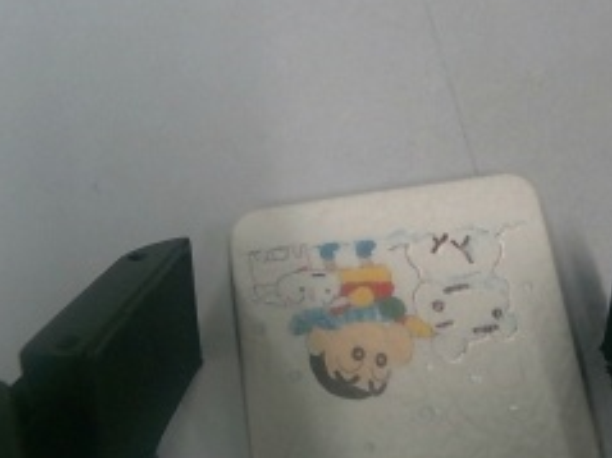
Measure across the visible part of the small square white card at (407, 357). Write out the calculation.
Physical size ≈ 5.7 cm
Endpoints: (248, 382), (569, 332)
Apparent size = sqrt((569 - 248)^2 + (382 - 332)^2) = 325 px
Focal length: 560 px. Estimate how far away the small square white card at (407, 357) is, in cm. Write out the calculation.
Distance from the camera = focal length * physical size / apparent size = 560 * 5.7 / 325 = 9.8 cm
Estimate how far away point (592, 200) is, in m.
0.110
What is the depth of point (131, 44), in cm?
11.7
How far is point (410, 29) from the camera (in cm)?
11.9
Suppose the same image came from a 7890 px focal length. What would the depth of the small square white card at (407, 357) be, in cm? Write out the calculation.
Distance from the camera = focal length * physical size / apparent size = 7890 * 5.7 / 325 = 138.4 cm
